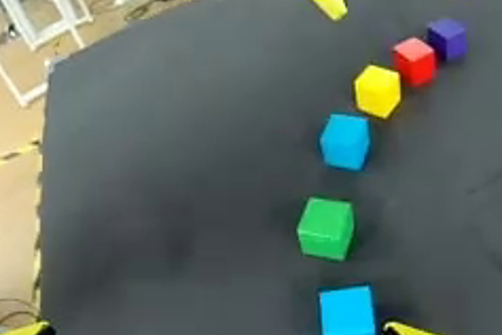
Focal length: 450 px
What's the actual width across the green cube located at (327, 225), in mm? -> 36 millimeters
